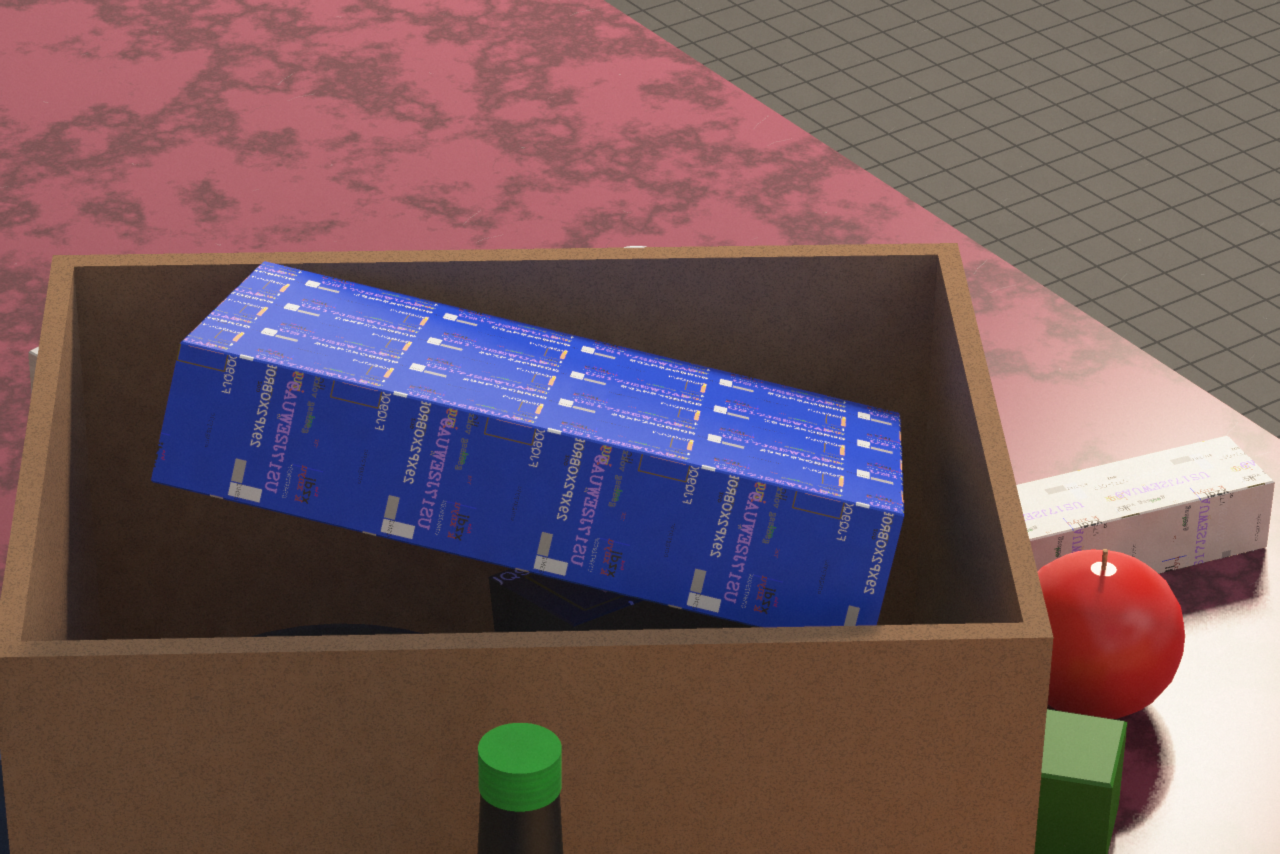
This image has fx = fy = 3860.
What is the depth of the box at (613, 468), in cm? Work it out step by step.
Actual size ≈ 28.7 cm
Opposite edges: (176, 364), (898, 537)
Size in pixels = √((898 − 176)² + (537 − 364)²) = 742 px
Distance = focal length × actual size / size in pixels = 3860 × 28.7 / 742 = 149.3 cm
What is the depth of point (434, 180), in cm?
221.0
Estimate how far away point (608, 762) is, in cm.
148.5
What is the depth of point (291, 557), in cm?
177.6
